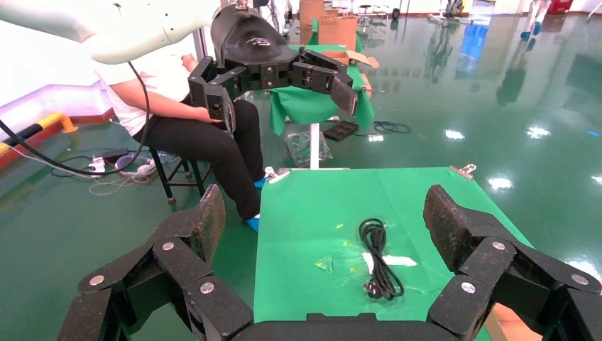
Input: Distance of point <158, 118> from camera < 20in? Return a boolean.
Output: False
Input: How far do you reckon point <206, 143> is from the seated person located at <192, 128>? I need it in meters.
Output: Roughly 0.067m in a straight line.
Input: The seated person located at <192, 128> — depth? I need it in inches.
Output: Roughly 39.7in.
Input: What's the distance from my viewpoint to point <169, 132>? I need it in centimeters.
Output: Point <169, 132> sits about 99.9cm away.
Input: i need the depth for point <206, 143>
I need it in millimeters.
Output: 1030mm.
